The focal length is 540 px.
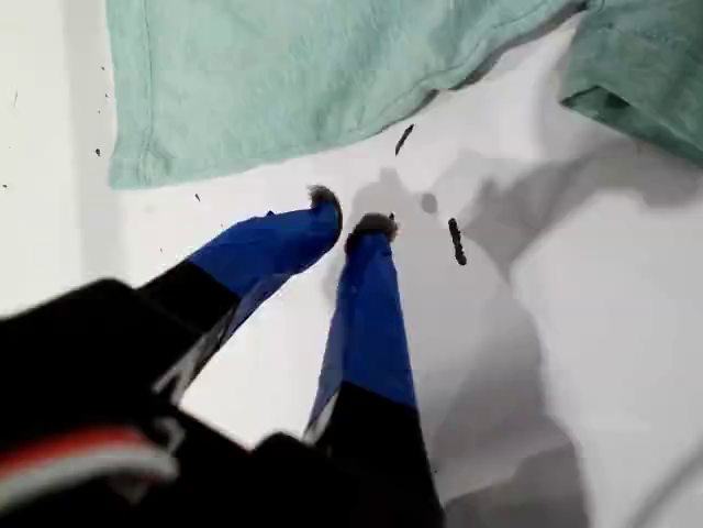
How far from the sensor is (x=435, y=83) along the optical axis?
0.177 metres

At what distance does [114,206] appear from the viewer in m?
0.261

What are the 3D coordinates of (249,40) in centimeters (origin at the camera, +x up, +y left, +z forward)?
(8.7, 3.8, 21.1)

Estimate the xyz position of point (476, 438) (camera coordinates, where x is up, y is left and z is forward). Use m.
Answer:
(-0.060, -0.044, 0.187)

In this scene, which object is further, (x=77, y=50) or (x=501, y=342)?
(x=77, y=50)

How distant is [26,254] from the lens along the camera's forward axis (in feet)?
0.974

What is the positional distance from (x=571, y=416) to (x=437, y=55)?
4.76 inches

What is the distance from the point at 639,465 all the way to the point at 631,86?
0.104 m

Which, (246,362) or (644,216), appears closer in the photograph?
(644,216)

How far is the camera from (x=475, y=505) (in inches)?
7.49

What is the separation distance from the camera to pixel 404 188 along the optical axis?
19.1 cm

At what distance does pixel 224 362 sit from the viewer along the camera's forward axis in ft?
0.792

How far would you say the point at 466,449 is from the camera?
0.190m

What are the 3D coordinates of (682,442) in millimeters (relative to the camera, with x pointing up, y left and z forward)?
(-47, -89, 144)

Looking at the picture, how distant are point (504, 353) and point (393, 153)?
0.079 m

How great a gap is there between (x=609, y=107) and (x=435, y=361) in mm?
98

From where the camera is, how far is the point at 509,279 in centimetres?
17.6

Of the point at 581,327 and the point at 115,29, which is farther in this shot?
the point at 115,29

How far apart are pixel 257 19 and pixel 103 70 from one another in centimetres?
9.0

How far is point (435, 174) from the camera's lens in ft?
0.608

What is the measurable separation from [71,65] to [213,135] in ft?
0.309
